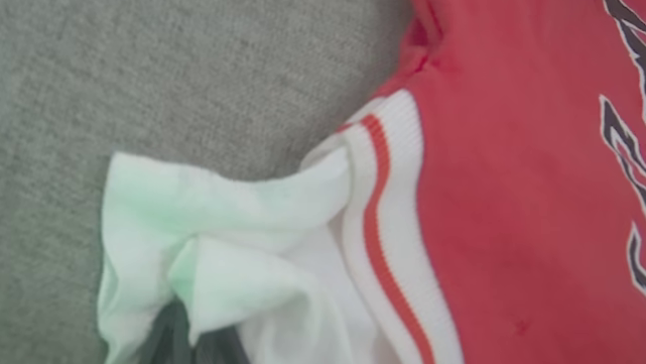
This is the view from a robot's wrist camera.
- What's the distance from my viewpoint to the spot at [242, 102]?
- Its depth is about 11.6 cm.
- Report the depth value at the spot at [361, 12].
- Roughly 14.5 cm from the viewpoint.
- Is it the spot at [308, 22] or the spot at [22, 74] that's farther from the camera?
- The spot at [308, 22], it's more distant.
- Say the depth of the spot at [369, 34].
- Approximately 14.6 cm.
- How much distance lies between the spot at [22, 74] and the spot at [314, 5], point to point?
- It's about 7.6 cm.
